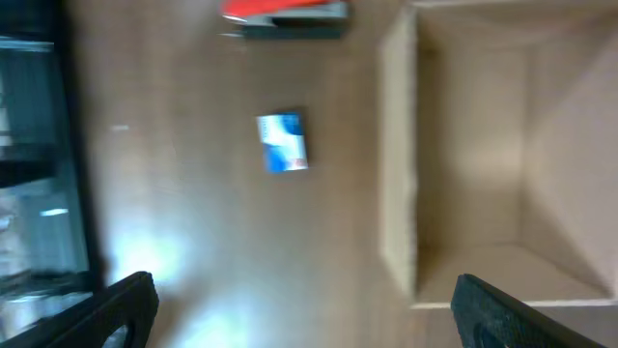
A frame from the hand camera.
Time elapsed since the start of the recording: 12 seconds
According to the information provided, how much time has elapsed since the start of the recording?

12 seconds

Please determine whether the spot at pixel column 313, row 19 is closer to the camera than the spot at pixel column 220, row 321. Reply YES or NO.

YES.

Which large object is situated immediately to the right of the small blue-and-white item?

An open beige box

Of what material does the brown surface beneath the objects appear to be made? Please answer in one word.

Wood

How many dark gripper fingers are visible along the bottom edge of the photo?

Two

